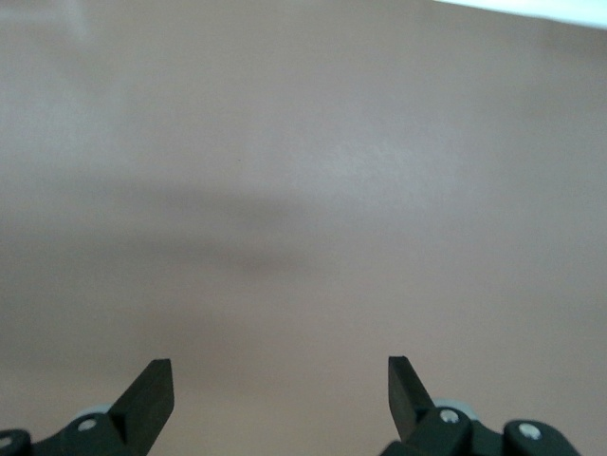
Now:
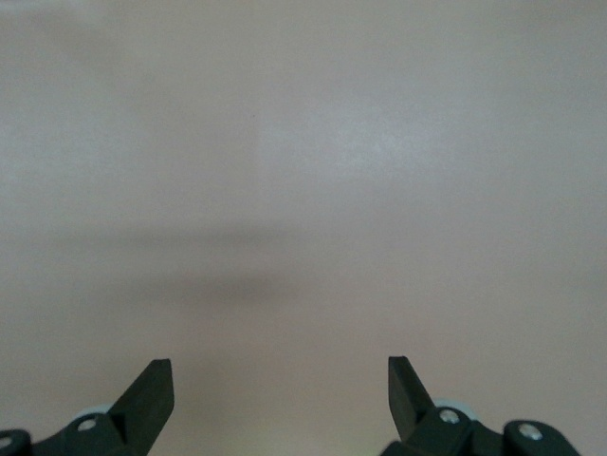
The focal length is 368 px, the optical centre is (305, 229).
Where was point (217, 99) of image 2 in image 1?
[204, 138]
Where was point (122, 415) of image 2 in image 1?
on the gripper
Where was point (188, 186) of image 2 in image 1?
[161, 222]
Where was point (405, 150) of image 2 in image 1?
[388, 219]
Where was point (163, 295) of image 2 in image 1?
[121, 327]
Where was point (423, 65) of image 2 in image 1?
[419, 136]
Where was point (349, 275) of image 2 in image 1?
[313, 335]
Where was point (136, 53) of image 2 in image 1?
[127, 80]
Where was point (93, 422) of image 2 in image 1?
on the gripper
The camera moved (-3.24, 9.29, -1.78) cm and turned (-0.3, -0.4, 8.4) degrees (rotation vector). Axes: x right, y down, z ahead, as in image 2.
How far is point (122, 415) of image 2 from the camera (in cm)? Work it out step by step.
Same point in image 1: it moves with the camera, so can't triangulate
Depth by eye ≈ 11.9 cm
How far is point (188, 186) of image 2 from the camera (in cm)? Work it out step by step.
Same point in image 1: (161, 222)
Lens distortion: small
Corrected for the turn = (161, 222) rotated by (0.3, 0.4, -8.4) degrees = (164, 241)
Disparity in y = 241 − 186 = 55 px
Pixels from centre = 241 − 229 = 12 px
Depth = (focal length × move down − pixels from centre × move ahead) / disparity = (368 × 9.29 − 12 × (-1.78)) / 55 = (3418.72 − (-21.36)) / 55 = 3440.08 / 55 = 62.5 cm
